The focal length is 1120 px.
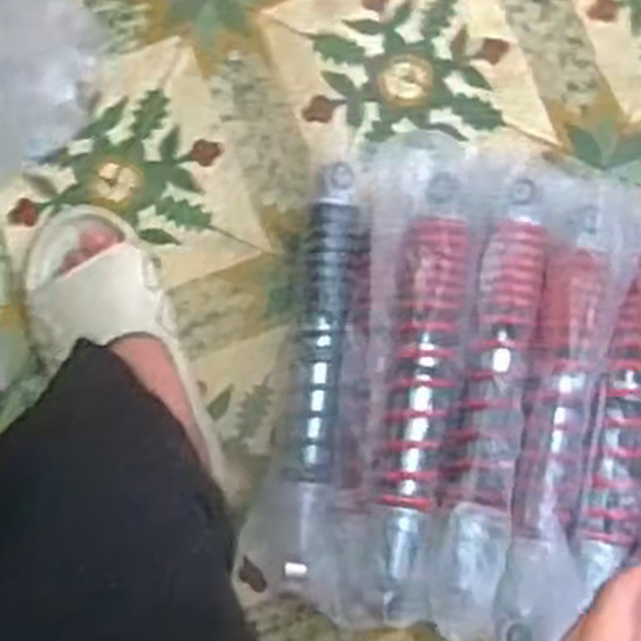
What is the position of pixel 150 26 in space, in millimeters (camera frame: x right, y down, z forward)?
(-155, -269, 1018)

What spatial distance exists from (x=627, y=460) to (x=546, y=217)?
0.206 meters

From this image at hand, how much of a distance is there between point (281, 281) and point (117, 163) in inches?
7.26

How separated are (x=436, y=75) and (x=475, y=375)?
0.296 m

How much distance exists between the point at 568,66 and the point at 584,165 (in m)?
0.103

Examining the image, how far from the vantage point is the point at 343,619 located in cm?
92.1

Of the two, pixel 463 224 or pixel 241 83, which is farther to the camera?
pixel 241 83

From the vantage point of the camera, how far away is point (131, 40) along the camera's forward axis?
101.1 centimetres

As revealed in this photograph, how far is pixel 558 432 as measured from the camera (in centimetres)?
90.0

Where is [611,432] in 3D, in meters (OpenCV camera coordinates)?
(0.233, 0.090, 0.912)

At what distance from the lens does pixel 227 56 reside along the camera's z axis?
3.326 feet

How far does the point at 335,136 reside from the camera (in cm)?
100.5

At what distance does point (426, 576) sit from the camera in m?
0.887

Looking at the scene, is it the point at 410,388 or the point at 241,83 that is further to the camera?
the point at 241,83

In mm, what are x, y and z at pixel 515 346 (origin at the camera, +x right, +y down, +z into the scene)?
(157, 21, 909)

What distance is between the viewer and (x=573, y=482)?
2.947 ft

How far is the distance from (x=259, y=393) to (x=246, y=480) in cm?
7.7

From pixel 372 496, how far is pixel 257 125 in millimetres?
349

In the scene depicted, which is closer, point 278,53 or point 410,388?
point 410,388

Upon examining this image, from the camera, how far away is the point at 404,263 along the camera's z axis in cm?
92.7

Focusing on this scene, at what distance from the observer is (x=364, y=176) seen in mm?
984
